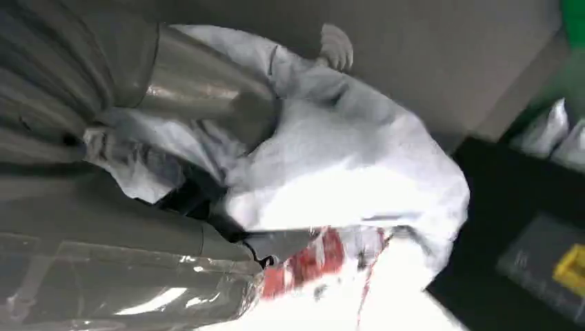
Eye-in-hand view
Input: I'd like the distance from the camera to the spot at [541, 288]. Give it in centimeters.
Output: approx. 17.5 centimeters
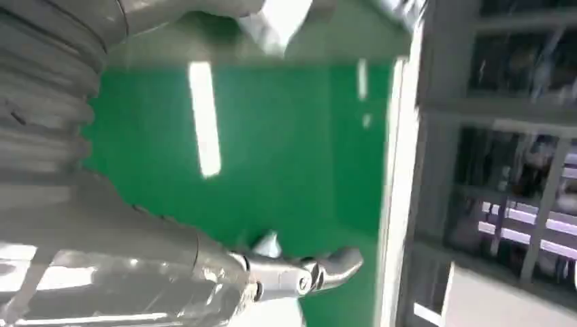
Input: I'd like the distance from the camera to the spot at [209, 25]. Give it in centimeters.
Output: approx. 34.3 centimeters
